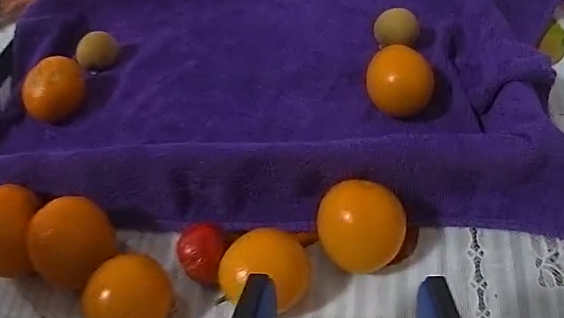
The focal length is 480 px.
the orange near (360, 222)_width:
3.2 cm
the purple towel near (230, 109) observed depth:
24.7 cm
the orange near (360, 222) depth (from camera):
16.7 cm
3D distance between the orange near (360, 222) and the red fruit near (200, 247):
6.2 cm
